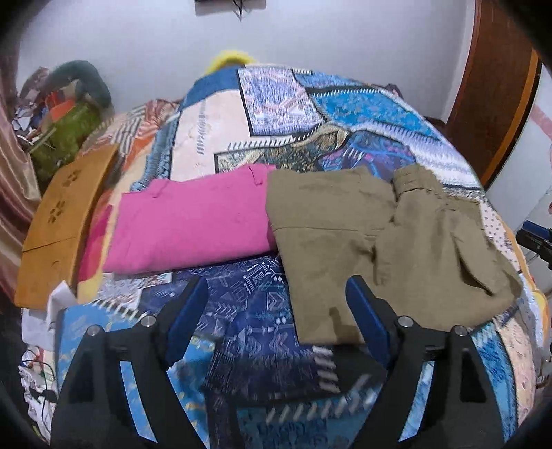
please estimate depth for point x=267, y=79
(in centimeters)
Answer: Point x=267, y=79 has a depth from the camera of 48.1 centimeters.
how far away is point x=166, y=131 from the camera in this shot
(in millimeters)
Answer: The distance between the lens and point x=166, y=131 is 439 millimeters.
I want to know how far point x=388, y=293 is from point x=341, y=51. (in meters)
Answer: The vector from point x=388, y=293 to point x=341, y=51 has a length of 1.591 meters.
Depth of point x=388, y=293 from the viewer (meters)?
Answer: Seen from the camera, point x=388, y=293 lies at a depth of 0.138 meters.
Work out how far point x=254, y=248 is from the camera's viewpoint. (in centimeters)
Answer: Measured from the camera, point x=254, y=248 is 22.8 centimeters away.
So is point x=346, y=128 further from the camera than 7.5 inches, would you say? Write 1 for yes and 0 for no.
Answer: 1
